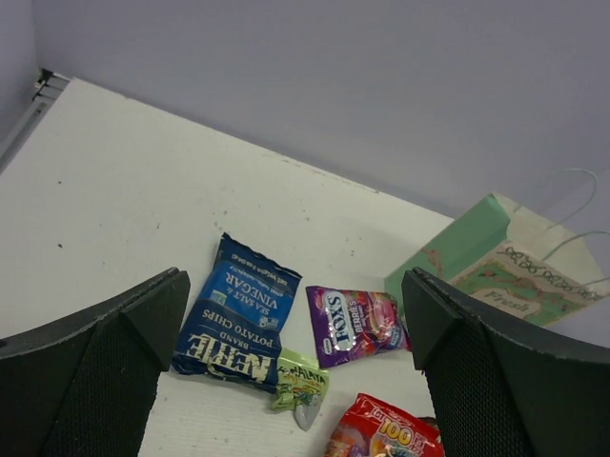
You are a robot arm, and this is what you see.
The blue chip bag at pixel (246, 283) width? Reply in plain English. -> Something like 130 mm.
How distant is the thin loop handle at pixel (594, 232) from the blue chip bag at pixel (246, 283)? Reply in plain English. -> They're about 857 mm apart.
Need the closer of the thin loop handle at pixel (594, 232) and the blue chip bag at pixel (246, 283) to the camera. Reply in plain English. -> The blue chip bag, I think.
